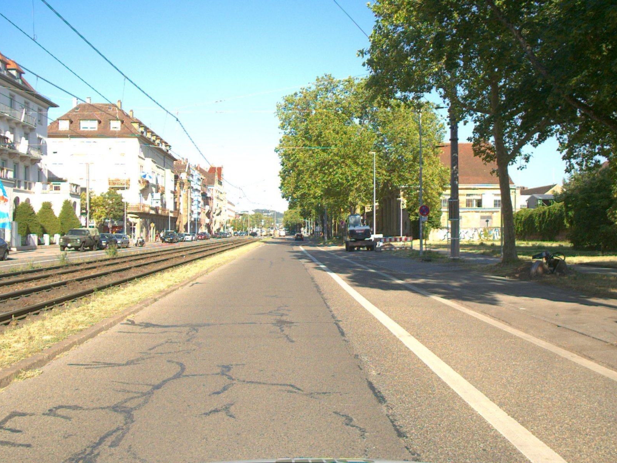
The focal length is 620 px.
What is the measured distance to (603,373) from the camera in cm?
736

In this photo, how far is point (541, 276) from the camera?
746 inches

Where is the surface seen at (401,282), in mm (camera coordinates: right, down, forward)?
(3008, 1566, 20196)

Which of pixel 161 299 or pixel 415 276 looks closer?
pixel 161 299

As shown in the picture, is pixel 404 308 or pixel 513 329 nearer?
pixel 513 329

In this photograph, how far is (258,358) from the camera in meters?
7.62

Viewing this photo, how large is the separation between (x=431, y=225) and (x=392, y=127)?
20735 millimetres

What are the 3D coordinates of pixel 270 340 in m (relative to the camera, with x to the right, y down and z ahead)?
(-0.53, 1.46, 8.79)

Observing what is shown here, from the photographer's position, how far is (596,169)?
28.2m

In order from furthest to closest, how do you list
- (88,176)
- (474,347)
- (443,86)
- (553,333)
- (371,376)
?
(88,176) → (443,86) → (553,333) → (474,347) → (371,376)

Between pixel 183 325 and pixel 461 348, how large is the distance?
444 centimetres

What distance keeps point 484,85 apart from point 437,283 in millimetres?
10496

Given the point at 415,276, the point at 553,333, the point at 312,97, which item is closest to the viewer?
the point at 553,333

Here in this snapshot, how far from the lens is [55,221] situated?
6219 cm

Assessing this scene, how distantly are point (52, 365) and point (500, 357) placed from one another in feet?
17.9

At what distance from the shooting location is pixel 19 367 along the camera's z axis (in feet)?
20.9

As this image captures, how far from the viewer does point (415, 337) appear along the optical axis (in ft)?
30.4

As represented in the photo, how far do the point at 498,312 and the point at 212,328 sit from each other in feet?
20.0

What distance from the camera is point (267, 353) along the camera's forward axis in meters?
7.89

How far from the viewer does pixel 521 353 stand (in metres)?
8.33

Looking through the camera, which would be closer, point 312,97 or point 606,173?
point 606,173

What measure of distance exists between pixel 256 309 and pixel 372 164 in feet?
168

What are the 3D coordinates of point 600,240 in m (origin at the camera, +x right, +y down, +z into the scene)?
(19.42, 0.56, 41.93)
